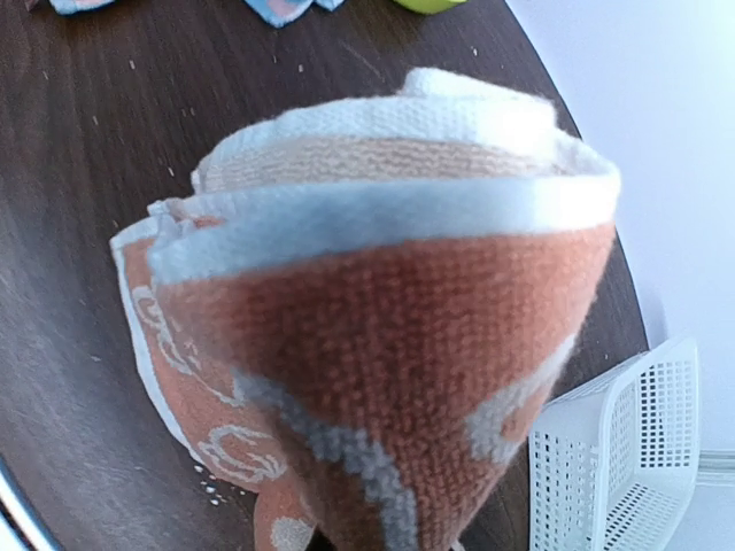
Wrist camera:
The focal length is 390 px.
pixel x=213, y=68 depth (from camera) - 23.3 centimetres
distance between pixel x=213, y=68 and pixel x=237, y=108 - 3.9 centimetres
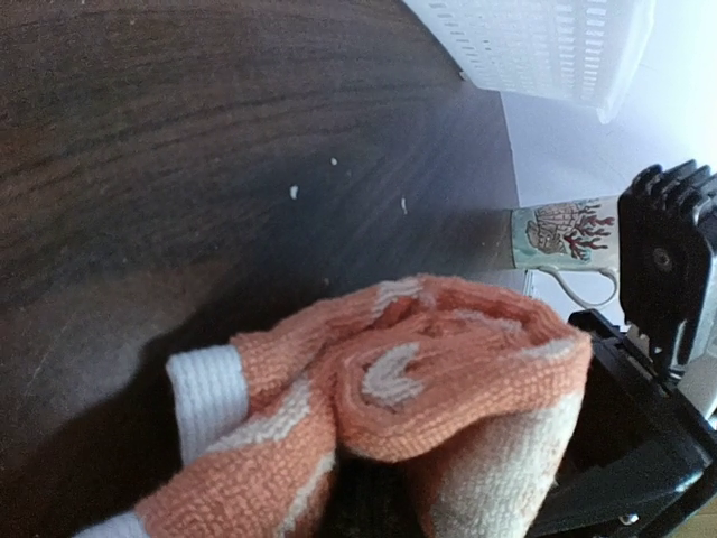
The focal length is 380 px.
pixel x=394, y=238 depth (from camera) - 14.1 centimetres
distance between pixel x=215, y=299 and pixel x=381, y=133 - 9.3 centimetres
